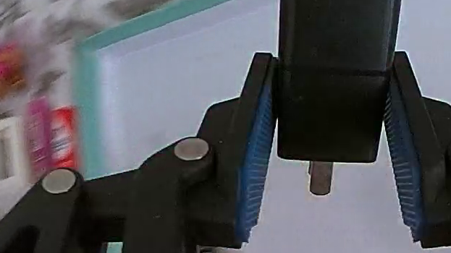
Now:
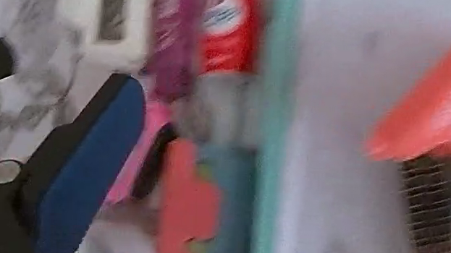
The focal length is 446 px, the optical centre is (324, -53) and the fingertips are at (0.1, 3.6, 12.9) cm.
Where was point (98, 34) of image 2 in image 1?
[1, 174]
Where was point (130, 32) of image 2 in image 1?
[16, 168]
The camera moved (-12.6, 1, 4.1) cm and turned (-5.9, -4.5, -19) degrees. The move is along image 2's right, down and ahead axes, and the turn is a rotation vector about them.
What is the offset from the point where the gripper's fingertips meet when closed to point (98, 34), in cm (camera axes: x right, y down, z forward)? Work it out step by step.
Same point in image 1: (1, 174)
Lens distortion: too large to triangulate
Depth by eye ≈ 20.1 cm
Right of the camera ≈ -11.4 cm
Down from the camera ≈ 4.4 cm
Offset = (right, down, depth) − fingertips = (-11.4, 4.4, 20.1) − (0.1, 3.6, 12.9) = (-11.5, 0.8, 7.2) cm
Between the fingers? no
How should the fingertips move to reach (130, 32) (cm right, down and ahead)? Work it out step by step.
Same point in image 1: (16, 168)
Lens distortion: too large to triangulate
Depth by eye ≈ 20.2 cm
Right of the camera ≈ -9.5 cm
Down from the camera ≈ 4.2 cm
Offset = (right, down, depth) − fingertips = (-9.5, 4.2, 20.2) − (0.1, 3.6, 12.9) = (-9.6, 0.6, 7.3) cm
Between the fingers? no
